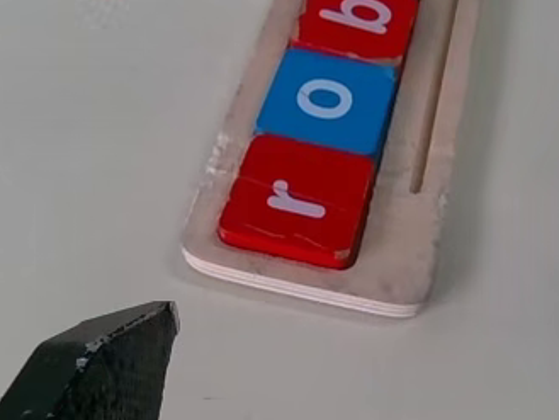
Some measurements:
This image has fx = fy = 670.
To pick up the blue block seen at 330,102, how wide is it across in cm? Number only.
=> 3.0
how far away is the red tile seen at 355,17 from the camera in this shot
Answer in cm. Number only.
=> 18.5
